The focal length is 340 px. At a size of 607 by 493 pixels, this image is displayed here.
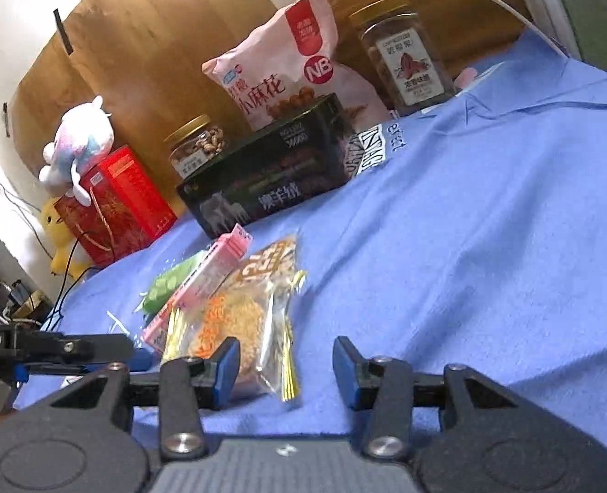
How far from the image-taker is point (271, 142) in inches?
12.58

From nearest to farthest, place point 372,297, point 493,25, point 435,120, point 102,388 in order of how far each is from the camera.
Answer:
point 102,388 < point 372,297 < point 435,120 < point 493,25

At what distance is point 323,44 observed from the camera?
1.418ft

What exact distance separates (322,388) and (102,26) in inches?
29.18

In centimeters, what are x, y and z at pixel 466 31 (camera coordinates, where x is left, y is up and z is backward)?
(-26.6, 34.6, -42.5)

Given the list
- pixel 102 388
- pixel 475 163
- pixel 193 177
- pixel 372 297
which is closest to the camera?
pixel 102 388

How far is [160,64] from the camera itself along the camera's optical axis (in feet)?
1.785

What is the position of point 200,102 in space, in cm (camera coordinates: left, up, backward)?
(18.9, 27.3, -58.5)

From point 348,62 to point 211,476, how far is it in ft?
1.734

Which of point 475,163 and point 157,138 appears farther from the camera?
point 157,138

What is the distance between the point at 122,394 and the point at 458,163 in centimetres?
27.3

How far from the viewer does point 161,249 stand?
531 millimetres

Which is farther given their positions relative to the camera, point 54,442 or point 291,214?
point 291,214

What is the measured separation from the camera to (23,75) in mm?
565

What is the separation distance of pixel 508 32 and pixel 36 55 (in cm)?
98.4

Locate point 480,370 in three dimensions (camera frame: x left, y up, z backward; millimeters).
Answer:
(-74, -50, -122)

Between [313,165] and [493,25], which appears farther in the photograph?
[493,25]

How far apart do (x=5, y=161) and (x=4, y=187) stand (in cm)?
8.0

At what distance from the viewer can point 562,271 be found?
0.132 m

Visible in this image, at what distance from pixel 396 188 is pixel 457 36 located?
377mm

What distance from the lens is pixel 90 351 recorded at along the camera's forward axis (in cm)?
16.4

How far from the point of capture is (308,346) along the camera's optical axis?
0.180m

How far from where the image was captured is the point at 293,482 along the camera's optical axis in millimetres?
45
